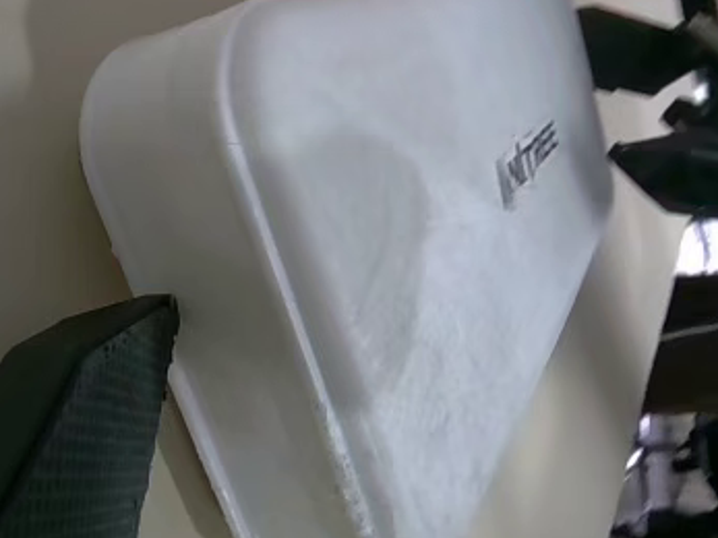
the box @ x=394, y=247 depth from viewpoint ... 11.2cm.
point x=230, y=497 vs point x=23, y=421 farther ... Point x=230, y=497.
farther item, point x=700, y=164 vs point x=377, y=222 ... Point x=700, y=164.
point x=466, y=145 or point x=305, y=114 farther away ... Point x=466, y=145.
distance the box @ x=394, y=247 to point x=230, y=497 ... 4.0cm.
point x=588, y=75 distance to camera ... 24.6cm.
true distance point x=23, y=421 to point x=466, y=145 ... 9.7cm.
